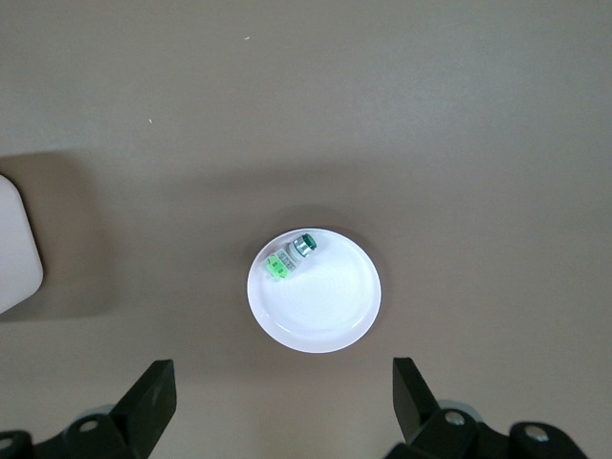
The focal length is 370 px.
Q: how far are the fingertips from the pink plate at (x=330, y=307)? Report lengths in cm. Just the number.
36.5
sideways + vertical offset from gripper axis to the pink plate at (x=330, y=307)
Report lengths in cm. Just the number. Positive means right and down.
(4.5, 8.9)
